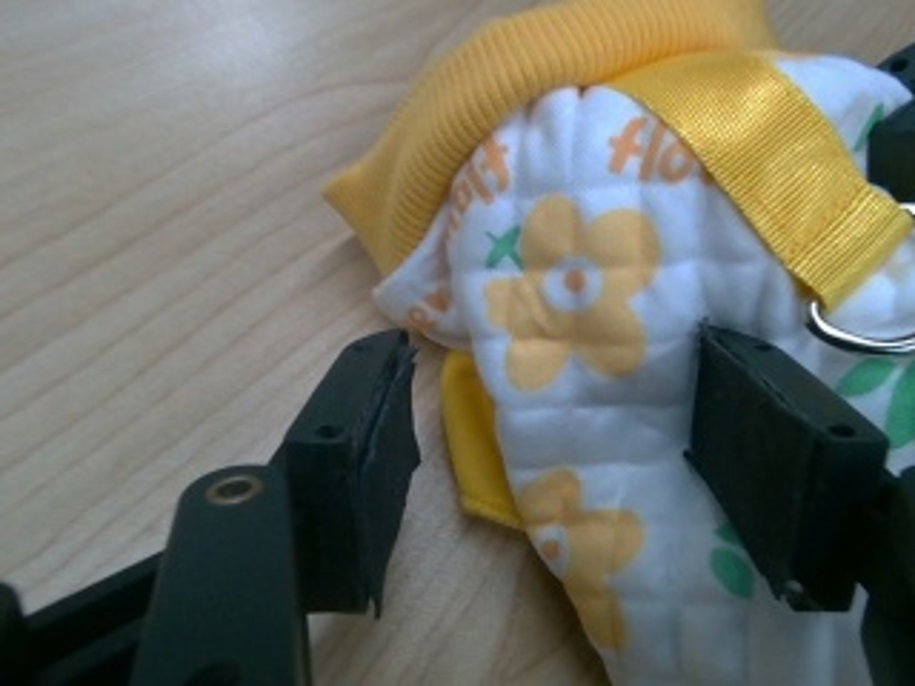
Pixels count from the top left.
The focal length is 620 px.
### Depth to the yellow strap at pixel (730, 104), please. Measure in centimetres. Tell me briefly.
From the lens, the yellow strap at pixel (730, 104) is about 9.4cm away.

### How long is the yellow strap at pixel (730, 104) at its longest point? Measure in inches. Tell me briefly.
At full length, the yellow strap at pixel (730, 104) measures close to 1.8in.

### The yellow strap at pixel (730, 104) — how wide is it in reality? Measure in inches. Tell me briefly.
The yellow strap at pixel (730, 104) has a width of 0.7in.

